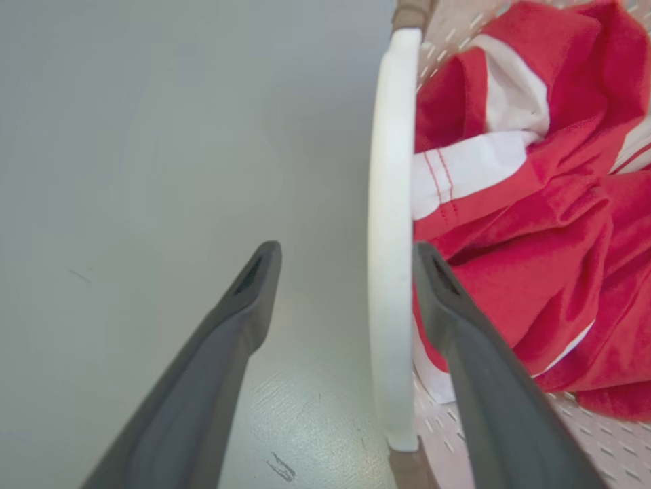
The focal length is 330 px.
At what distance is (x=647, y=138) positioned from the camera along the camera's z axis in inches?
5.72

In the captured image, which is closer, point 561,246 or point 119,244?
point 561,246

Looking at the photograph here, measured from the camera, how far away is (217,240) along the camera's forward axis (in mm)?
221

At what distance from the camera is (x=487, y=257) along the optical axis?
144 millimetres

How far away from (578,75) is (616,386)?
140 mm

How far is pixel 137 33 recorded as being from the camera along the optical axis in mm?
211

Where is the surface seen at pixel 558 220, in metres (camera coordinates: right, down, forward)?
(0.092, -0.009, 0.127)

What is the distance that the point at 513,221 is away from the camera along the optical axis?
0.136m

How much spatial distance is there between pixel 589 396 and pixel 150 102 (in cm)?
30.3

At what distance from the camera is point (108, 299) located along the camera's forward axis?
221 millimetres

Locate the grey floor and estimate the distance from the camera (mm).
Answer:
[72, 204], 216 mm

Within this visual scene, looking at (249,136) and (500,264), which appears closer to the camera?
(500,264)

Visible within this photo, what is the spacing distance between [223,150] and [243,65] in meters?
0.057

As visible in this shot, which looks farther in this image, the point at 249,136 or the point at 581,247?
the point at 249,136

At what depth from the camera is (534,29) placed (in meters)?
0.116

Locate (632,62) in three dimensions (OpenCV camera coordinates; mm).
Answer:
(114, -67, 112)

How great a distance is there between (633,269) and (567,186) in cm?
5.3

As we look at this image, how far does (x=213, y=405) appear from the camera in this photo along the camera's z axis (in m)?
0.065
